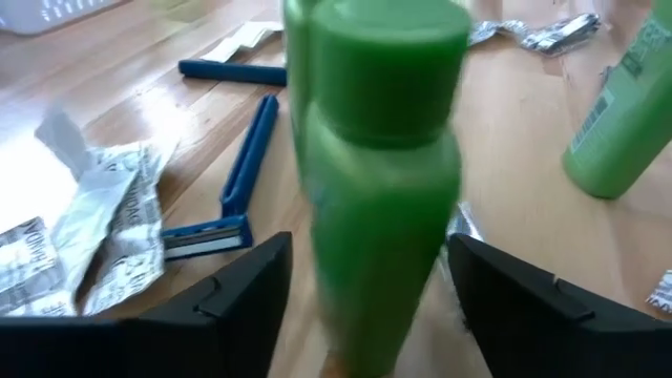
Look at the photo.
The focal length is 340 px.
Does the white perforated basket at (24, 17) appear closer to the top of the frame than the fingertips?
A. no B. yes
B.
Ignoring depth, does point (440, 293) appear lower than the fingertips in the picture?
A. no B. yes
B.
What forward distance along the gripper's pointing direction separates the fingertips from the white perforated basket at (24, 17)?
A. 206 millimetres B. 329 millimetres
A.
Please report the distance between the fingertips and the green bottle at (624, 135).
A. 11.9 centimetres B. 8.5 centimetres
A.
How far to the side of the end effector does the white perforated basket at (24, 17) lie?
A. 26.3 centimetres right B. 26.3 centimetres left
B.
